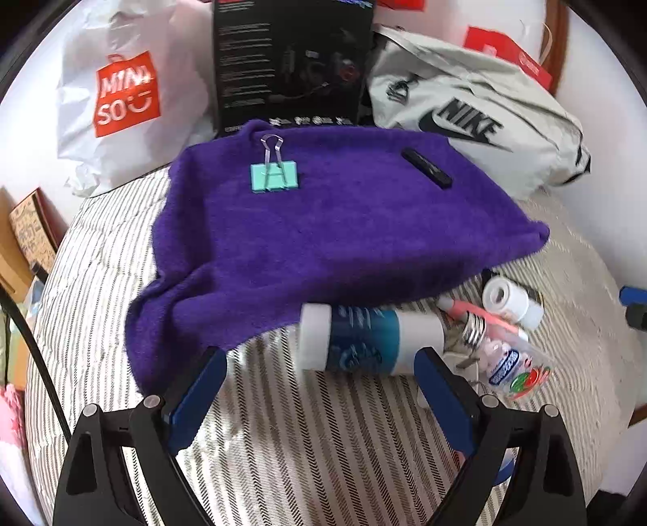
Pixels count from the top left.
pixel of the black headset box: x=291, y=68
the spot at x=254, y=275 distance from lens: 16 centimeters
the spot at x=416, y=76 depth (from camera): 26 centimeters
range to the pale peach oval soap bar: not in frame
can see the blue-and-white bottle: yes
